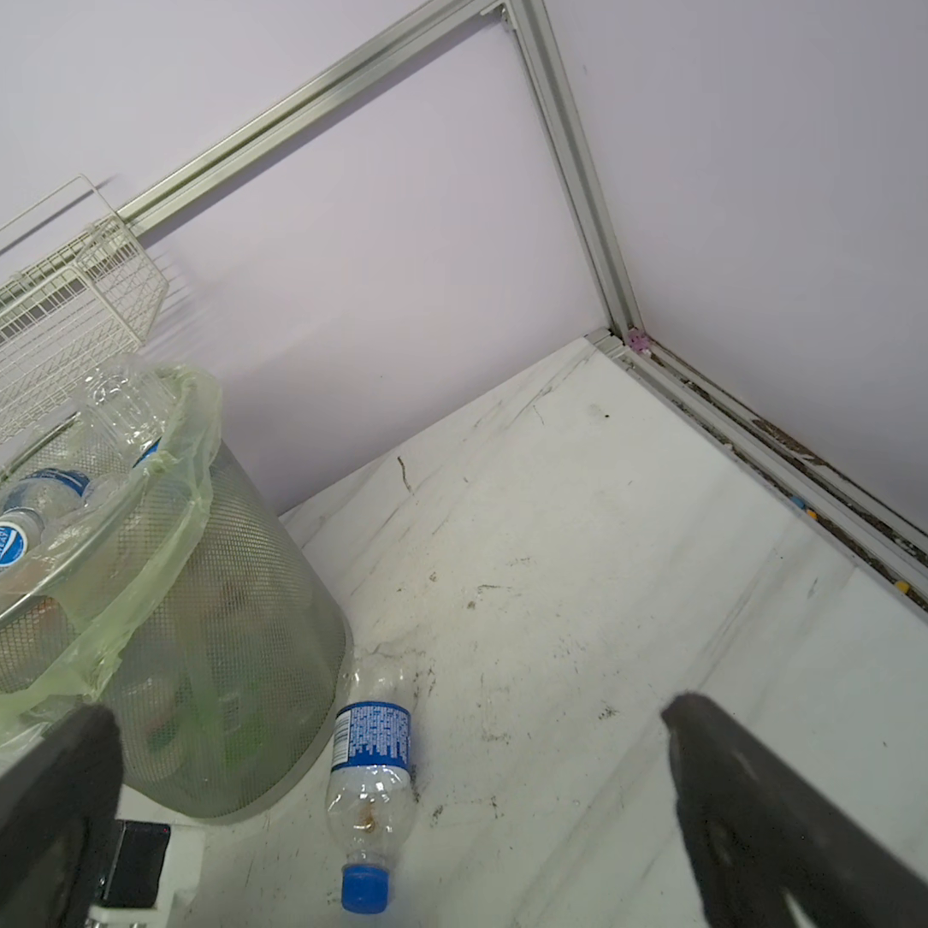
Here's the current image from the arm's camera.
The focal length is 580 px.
### Along the viewing direction, how far away is the blue label near (x=370, y=726)? Answer in a sentence.
Its depth is about 42 centimeters.

### What's the as-the-crow-flies distance from the blue label near (x=370, y=726) to the blue-capped bottle near (x=370, y=780)? Tell me briefly.
About 3 centimeters.

### Looking at this photo, what's the depth of the blue-capped bottle near (x=370, y=780)? Tell me briefly.
40 centimeters from the camera.

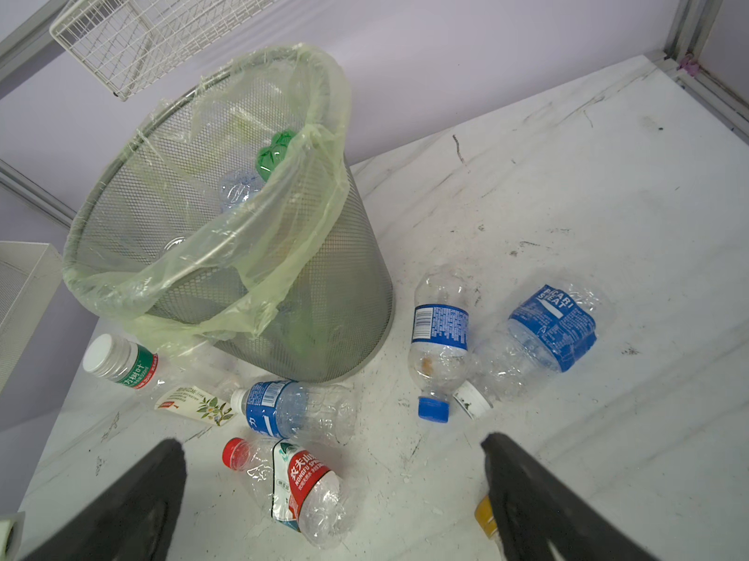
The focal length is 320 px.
### Along the viewing direction, how far away is the bottle near (x=293, y=485)? Answer in a sentence.
Its depth is about 32 centimeters.

